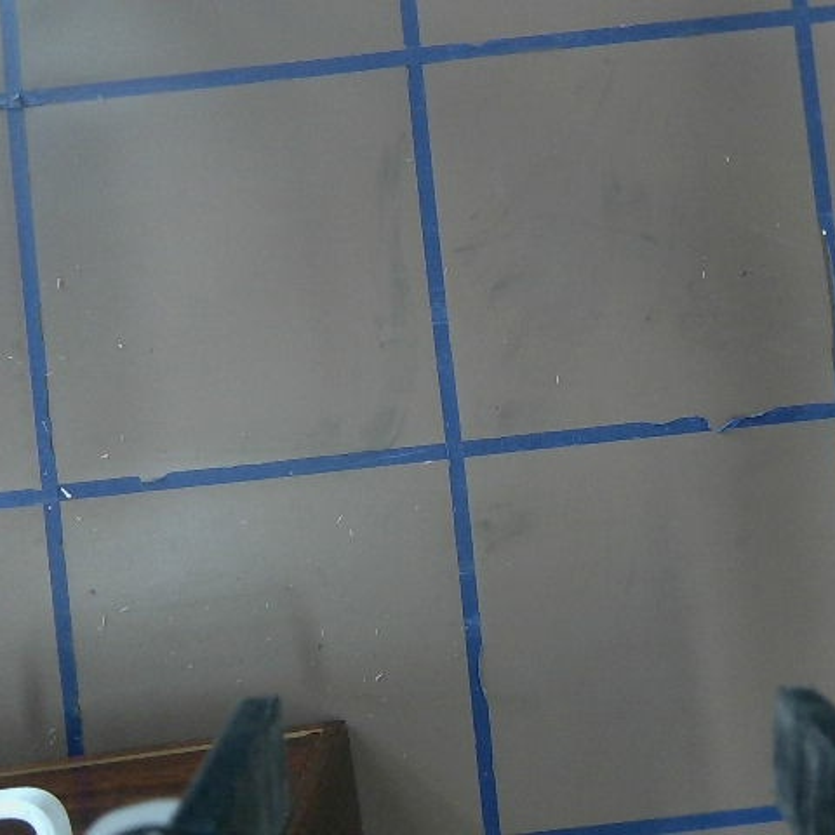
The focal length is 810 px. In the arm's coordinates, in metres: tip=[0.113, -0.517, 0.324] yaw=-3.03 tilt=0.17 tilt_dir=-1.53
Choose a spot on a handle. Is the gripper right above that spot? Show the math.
Handle: at (35, 808)
Where the gripper would land: (482, 554)
Offset right in the picture ≈ -0.201 m
Offset up in the picture ≈ -0.094 m
Picture right, in the arm's axes = (cos(yaw), sin(yaw)) = (cos(-3.03), sin(-3.03)) = (-0.994, -0.111)
Picture up, in the arm's axes = (-sin(yaw), cos(yaw)) = (0.111, -0.994)
Move = offset right * picture right + offset up * picture up = -0.201 * (-0.994, -0.111) + (-0.094) * (0.111, -0.994) = (0.189, 0.116) m
New position = tip + move = (0.113, -0.517) + (0.189, 0.116) = (0.302, -0.401) m
Length of the move = sqrt(0.189^2 + 0.116^2) = 0.222 m
Lined up (within 0.02 m)? 0.222 >= 0.02, so no
